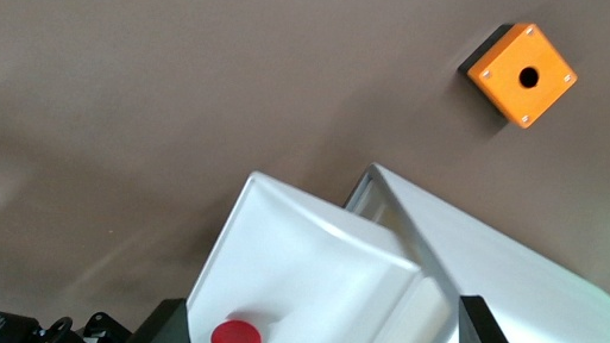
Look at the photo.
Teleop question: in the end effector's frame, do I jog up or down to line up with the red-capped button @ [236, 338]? down
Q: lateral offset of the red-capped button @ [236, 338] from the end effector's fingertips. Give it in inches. 2.8 left
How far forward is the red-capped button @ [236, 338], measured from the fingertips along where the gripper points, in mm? 155
